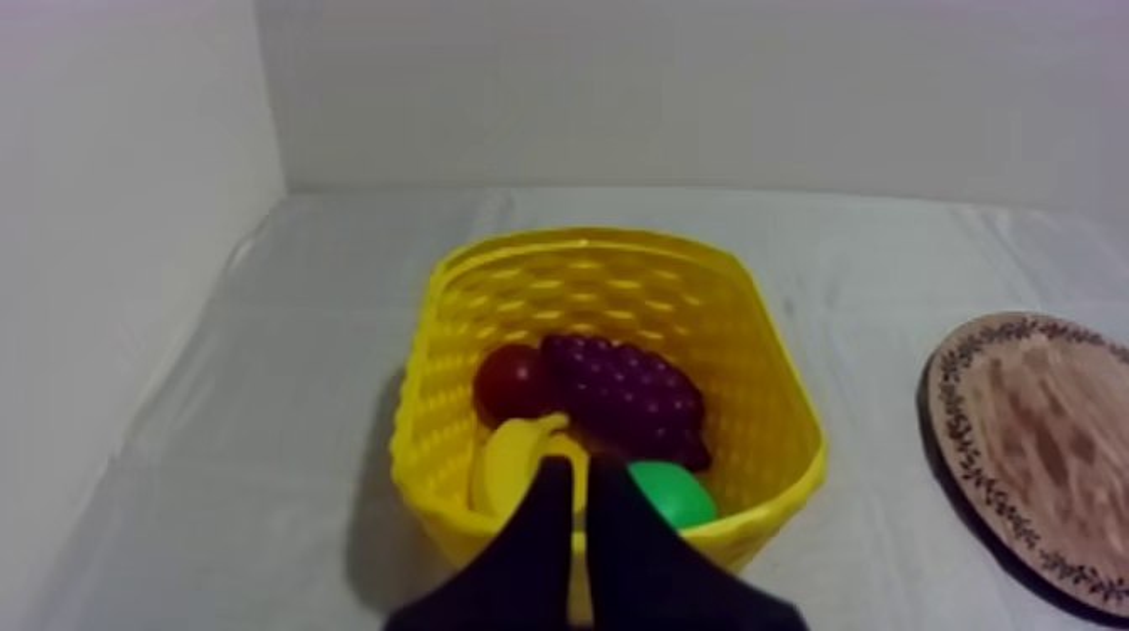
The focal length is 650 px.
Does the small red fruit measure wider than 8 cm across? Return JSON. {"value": false}
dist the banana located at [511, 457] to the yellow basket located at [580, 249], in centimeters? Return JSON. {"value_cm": 13.7}
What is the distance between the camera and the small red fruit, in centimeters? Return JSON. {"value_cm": 39.2}
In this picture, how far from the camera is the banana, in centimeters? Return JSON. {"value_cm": 35.3}
